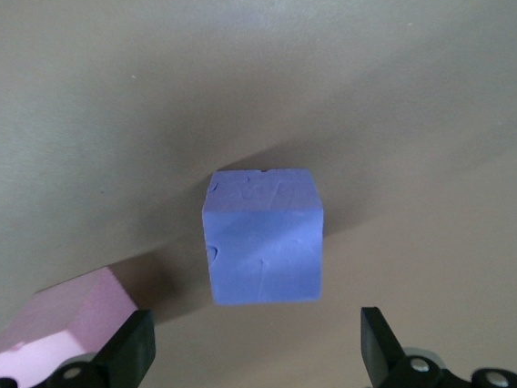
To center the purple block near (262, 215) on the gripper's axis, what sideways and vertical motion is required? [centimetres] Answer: 0.1cm right, then 4.2cm up.
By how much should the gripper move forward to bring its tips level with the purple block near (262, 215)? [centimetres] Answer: Approx. 2.1cm.
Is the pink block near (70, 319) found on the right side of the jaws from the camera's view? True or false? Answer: false
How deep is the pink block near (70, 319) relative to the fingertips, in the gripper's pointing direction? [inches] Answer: 1.8in forward.
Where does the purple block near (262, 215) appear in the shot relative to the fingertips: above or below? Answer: Above.
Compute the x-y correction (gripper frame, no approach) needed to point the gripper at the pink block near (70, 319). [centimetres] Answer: 11.6cm left, then 2.7cm down.
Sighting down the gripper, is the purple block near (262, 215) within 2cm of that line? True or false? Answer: false
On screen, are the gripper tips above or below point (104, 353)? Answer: Above.
